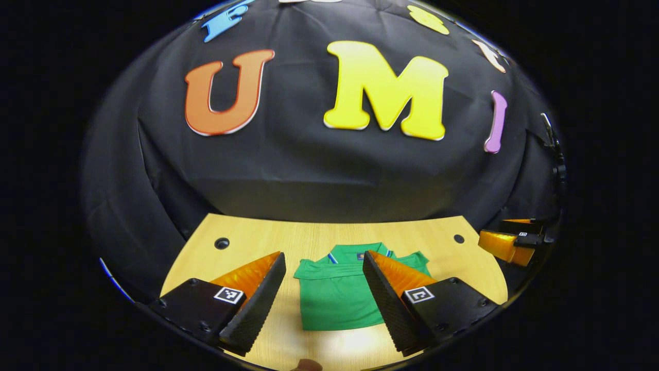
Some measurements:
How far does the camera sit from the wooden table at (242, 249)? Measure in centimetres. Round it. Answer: 41
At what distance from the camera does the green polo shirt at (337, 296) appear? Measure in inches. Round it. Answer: 12
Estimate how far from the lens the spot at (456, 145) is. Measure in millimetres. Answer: 389
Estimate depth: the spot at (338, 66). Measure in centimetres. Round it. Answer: 29
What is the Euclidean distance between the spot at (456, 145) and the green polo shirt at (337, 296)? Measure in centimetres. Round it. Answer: 59
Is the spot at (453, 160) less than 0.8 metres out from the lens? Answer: yes
